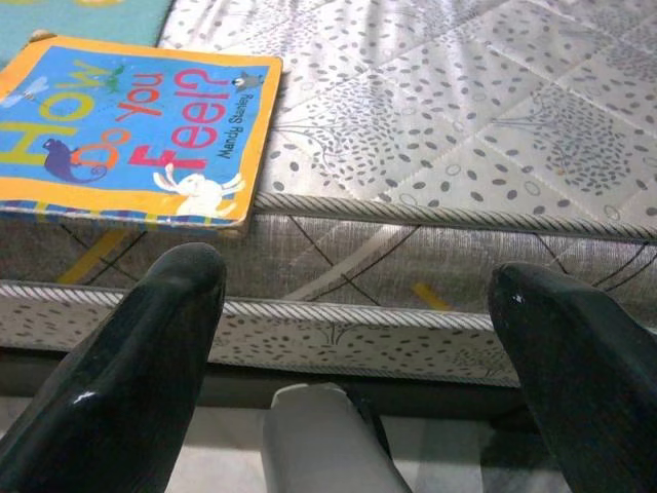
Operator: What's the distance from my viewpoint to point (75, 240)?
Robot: 23.3 centimetres
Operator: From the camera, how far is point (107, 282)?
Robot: 25.7 centimetres
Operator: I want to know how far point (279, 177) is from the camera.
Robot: 25.4 centimetres
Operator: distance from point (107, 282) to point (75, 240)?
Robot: 3.5 centimetres
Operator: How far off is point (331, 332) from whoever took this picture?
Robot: 29.9 centimetres
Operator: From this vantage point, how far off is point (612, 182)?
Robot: 26.4 centimetres
